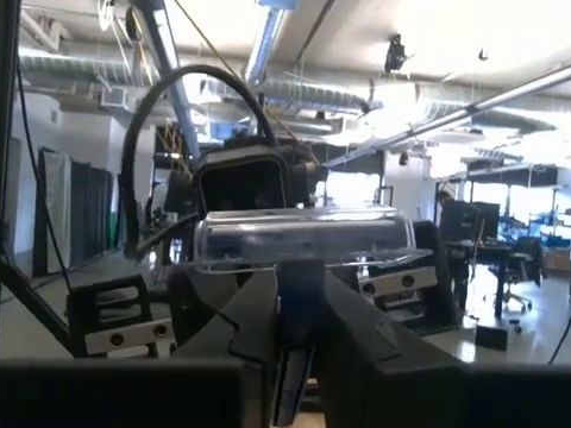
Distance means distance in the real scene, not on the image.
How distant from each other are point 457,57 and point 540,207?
7.820ft

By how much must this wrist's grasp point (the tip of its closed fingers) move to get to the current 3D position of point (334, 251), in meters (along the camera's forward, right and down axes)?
(-0.029, 0.007, -0.012)

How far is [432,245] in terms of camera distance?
19.9cm

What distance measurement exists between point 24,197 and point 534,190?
21.880 feet

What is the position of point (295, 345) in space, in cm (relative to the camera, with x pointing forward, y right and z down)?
(8.4, 0.2, 2.9)

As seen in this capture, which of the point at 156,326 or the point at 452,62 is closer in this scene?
the point at 156,326

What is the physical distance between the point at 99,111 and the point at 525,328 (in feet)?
19.275

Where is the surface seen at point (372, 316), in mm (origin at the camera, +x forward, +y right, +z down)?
(76, 17, 20)

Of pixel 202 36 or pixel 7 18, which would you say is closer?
pixel 7 18

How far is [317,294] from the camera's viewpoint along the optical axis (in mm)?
83

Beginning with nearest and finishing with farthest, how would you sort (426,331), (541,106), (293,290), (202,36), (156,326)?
(293,290) → (156,326) → (426,331) → (202,36) → (541,106)

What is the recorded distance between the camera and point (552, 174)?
5.199 meters

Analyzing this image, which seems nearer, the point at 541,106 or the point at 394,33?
the point at 394,33

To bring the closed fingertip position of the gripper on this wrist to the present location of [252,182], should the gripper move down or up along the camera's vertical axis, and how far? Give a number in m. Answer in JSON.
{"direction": "up", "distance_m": 0.035}

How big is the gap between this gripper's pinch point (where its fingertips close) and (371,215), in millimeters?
36

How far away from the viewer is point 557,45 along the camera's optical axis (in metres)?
3.852

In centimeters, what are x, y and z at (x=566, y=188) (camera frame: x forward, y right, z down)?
(517.0, 360.0, -32.7)

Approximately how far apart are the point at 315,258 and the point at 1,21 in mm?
719

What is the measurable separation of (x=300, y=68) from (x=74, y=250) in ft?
11.995

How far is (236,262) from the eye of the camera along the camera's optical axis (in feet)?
0.262

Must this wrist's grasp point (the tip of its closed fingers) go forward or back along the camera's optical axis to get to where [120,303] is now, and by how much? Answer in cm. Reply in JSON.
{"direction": "forward", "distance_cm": 7.3}

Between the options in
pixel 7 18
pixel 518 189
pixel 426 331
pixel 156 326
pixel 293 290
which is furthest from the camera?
pixel 518 189

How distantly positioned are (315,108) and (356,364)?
496.4cm

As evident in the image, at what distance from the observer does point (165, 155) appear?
469.8 cm

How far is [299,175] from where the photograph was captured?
202 mm

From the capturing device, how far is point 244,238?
80 mm

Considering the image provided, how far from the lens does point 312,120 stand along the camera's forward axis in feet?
17.273
